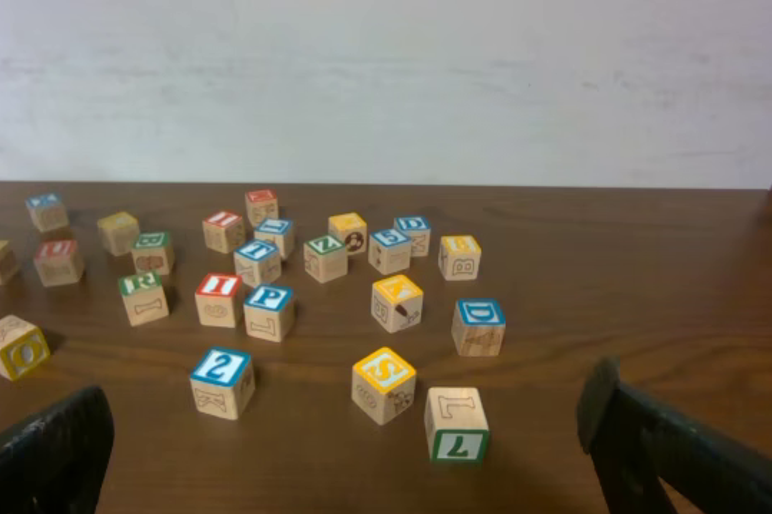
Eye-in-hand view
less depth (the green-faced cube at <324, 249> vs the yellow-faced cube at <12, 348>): the yellow-faced cube
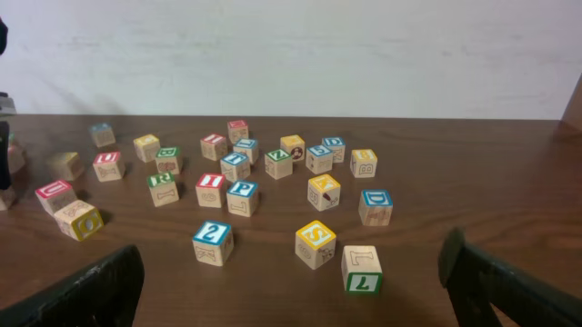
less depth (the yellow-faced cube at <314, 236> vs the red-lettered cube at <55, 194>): the yellow-faced cube
